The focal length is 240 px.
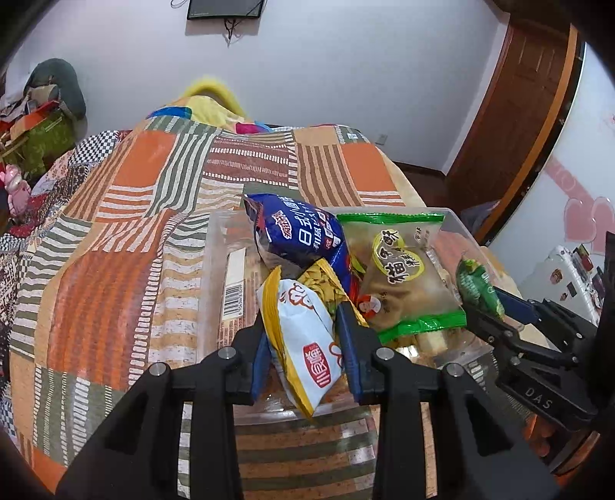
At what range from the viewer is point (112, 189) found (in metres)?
0.350

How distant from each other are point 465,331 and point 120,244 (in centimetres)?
40.8

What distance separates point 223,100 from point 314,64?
22.95 inches

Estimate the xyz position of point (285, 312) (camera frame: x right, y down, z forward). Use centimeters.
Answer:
(-1.0, 2.7, 9.8)

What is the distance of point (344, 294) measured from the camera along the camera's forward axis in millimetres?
120

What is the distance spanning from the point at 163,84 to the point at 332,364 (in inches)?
60.83

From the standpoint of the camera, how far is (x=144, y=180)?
39.1 centimetres

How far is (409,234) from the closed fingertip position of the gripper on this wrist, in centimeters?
8.9

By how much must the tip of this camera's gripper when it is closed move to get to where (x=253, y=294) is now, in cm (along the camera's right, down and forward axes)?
(-3.3, -0.6, 1.0)

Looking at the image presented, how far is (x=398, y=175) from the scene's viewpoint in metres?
0.529

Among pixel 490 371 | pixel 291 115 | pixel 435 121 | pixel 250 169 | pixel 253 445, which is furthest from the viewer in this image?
pixel 435 121

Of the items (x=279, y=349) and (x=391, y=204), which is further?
(x=391, y=204)

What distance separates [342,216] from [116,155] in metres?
0.566

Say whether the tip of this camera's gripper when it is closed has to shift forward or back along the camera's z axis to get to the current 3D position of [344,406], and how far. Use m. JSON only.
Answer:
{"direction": "back", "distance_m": 0.031}

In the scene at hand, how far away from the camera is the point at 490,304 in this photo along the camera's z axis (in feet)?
0.402

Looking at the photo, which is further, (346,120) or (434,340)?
(346,120)

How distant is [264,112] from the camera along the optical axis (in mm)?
1283

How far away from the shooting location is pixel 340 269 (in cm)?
14.3

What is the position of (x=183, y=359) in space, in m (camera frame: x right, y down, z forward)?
(-0.100, 0.089, 0.157)

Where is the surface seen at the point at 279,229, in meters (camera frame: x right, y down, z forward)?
(-0.015, -0.010, 0.127)

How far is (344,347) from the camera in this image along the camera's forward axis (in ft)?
0.291

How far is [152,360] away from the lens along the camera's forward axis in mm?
164

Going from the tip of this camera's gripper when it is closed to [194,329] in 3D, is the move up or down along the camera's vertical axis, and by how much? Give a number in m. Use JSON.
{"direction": "down", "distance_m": 0.034}

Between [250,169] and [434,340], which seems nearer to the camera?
[434,340]

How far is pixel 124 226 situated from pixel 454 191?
2.342 metres

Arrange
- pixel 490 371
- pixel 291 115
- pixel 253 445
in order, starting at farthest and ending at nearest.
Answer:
pixel 291 115 > pixel 490 371 > pixel 253 445

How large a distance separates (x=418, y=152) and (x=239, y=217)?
2.073 metres
